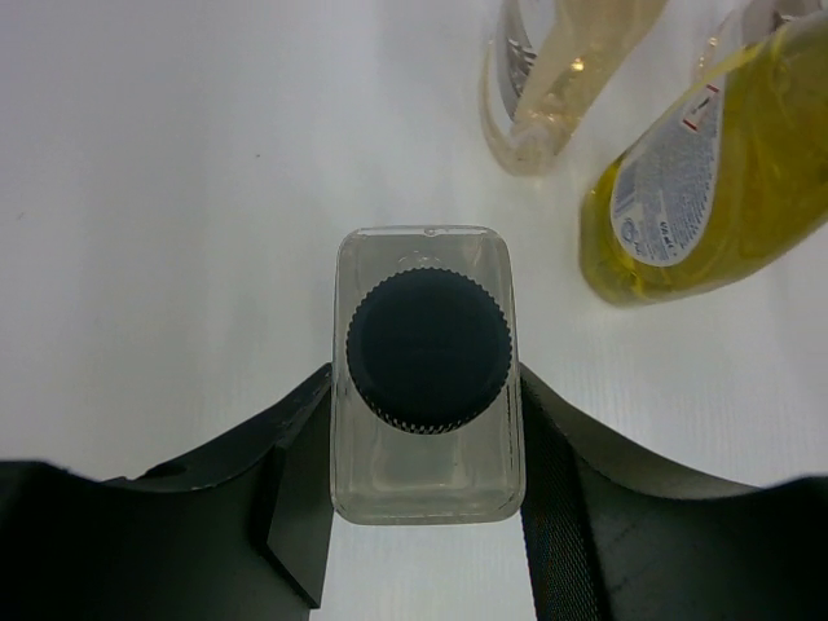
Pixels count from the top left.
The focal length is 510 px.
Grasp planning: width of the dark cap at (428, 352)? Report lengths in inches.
around 1.3 in
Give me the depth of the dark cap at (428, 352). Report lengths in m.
around 0.103 m
